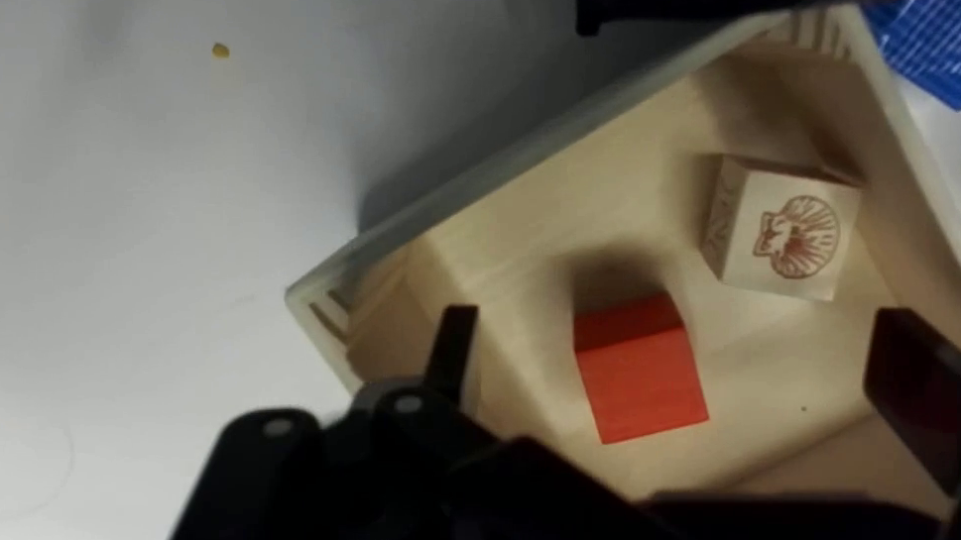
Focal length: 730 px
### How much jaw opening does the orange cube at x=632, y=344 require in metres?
The width of the orange cube at x=632, y=344 is 0.030 m.

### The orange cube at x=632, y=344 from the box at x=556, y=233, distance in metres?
The straight-line distance between the orange cube at x=632, y=344 and the box at x=556, y=233 is 0.042 m.

